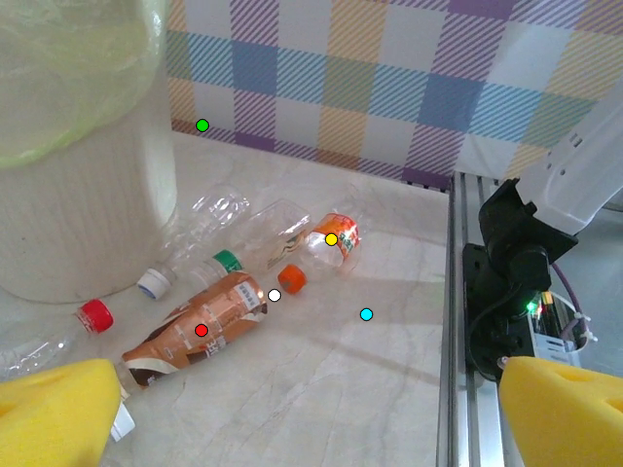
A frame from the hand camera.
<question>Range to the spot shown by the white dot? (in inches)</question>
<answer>Its depth is about 17.7 inches.</answer>
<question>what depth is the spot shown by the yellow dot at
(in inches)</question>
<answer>Around 17.9 inches.</answer>
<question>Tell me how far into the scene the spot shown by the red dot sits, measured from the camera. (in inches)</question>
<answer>13.6 inches or so.</answer>
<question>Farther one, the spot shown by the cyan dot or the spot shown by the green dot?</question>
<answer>The spot shown by the green dot, I'd say.</answer>
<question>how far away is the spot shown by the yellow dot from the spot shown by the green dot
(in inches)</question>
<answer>Approximately 19.3 inches.</answer>
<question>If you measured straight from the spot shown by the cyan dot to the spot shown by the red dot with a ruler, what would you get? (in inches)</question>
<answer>Around 7.4 inches.</answer>
